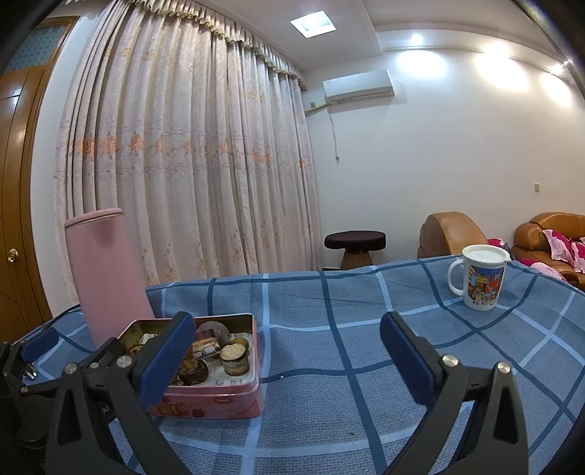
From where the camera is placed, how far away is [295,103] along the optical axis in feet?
7.234

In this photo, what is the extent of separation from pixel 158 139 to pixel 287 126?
4.897 feet

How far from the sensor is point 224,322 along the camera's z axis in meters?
0.311

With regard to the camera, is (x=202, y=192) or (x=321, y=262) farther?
(x=321, y=262)

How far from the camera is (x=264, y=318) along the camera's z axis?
35.6cm

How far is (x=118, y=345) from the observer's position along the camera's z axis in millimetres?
133

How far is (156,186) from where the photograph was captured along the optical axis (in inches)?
39.97

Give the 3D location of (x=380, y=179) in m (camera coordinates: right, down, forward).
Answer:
(1.073, -0.796, 2.291)

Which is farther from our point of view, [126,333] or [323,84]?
[323,84]

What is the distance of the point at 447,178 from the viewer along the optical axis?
6.190 ft

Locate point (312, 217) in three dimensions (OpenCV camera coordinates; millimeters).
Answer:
(309, -372, 2528)

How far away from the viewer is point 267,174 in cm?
181.8

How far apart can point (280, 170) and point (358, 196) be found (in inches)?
39.35

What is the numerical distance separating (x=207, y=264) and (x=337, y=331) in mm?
1194

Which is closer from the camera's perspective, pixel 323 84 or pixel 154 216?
pixel 154 216

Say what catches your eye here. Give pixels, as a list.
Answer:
- white cartoon-printed mug [481,280]

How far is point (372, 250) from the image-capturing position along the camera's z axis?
2.025 meters

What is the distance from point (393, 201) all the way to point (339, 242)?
2.903 ft
